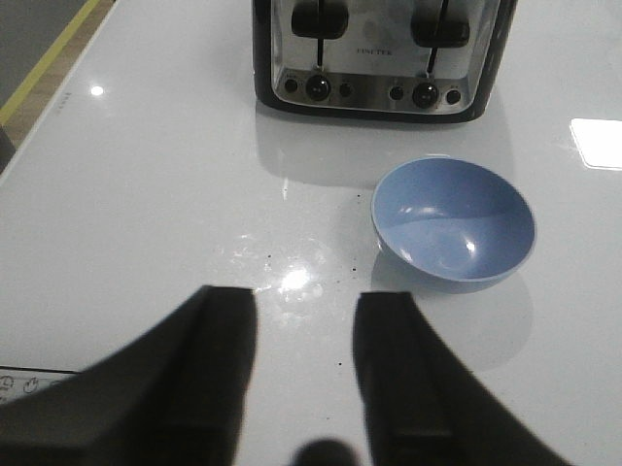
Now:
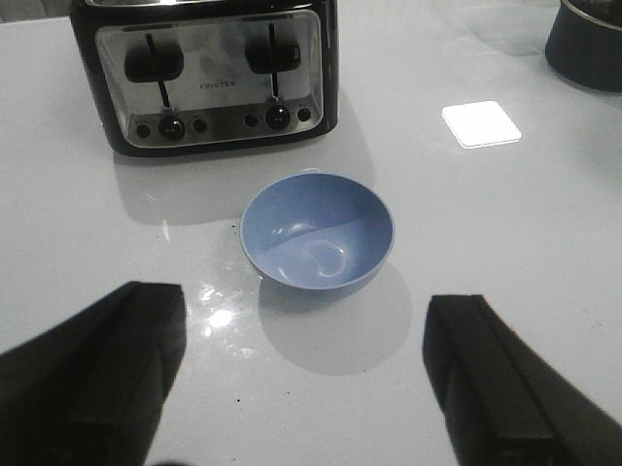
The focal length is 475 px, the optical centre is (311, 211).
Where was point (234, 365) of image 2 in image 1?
[340, 330]
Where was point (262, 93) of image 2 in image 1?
[416, 67]
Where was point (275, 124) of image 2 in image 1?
[421, 102]
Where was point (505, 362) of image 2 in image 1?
on the gripper
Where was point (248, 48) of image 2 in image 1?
[415, 18]
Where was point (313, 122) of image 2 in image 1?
[460, 107]
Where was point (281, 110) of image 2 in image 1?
[430, 88]
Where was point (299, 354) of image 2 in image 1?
hidden
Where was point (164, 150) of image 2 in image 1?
[305, 108]
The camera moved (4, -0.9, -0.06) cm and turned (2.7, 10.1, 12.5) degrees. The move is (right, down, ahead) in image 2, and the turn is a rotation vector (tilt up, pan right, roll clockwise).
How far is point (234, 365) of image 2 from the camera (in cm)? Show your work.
In image 1: (340, 330)
Lens distortion: small
With the camera's turn undone = (340, 330) rotated by (-2.7, -10.1, -12.5) degrees = (284, 354)
Parallax in x = 284 - 234 = 50 px
Pixels from centre = 284 - 311 = -27 px
Depth = (focal length * move right - pixels from centre * move ahead) / parallax = (475 * 4 - (-27) * (-0.06)) / 50 = (1900 - 1.62) / 50 = 1898.38 / 50 = 38.0 cm
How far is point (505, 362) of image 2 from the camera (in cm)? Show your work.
In image 1: it moves with the camera, so can't triangulate
Estimated depth: about 8.5 cm
